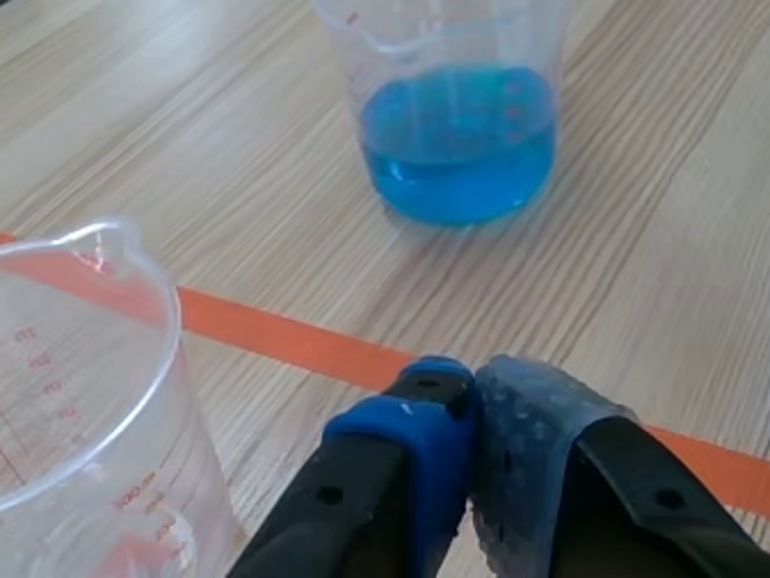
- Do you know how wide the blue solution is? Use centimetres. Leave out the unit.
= 7.2
